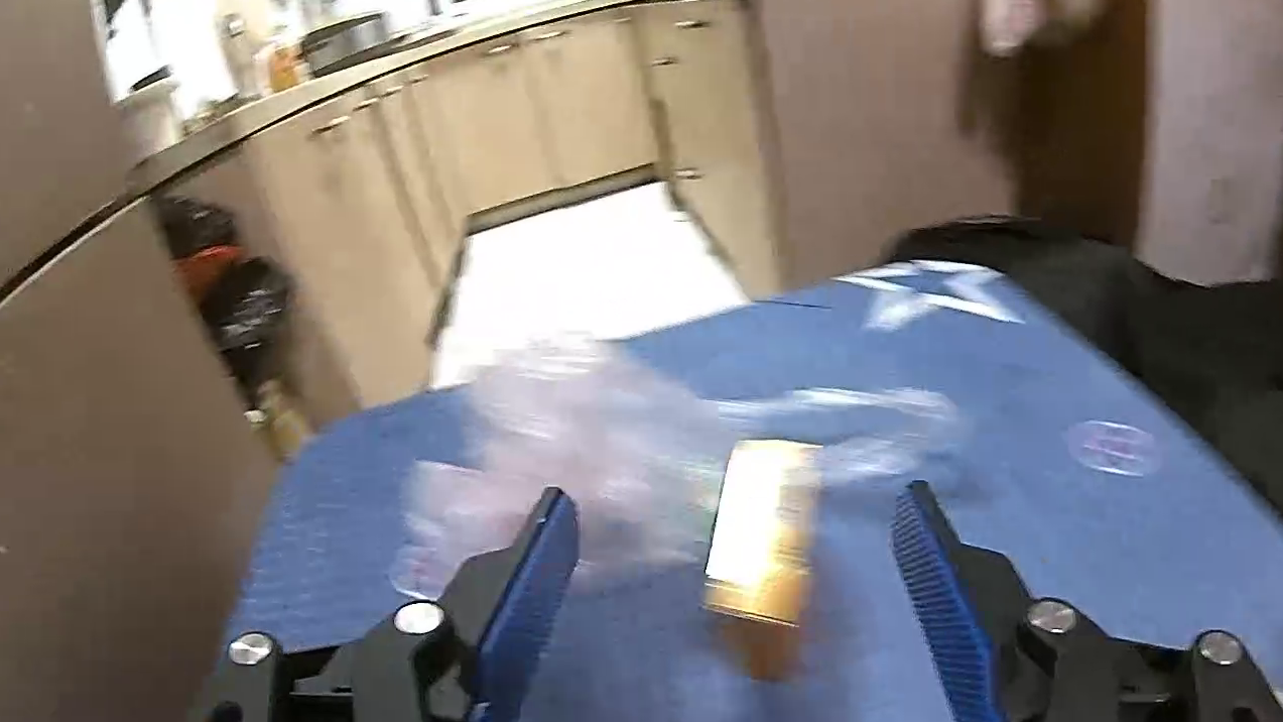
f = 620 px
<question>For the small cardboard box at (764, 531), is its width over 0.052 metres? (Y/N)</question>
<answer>N.</answer>
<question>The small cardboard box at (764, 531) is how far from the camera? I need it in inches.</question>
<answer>8.8</answer>
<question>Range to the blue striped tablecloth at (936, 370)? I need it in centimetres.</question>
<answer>37.2</answer>
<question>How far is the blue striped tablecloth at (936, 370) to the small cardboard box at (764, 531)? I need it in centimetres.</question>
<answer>19.4</answer>
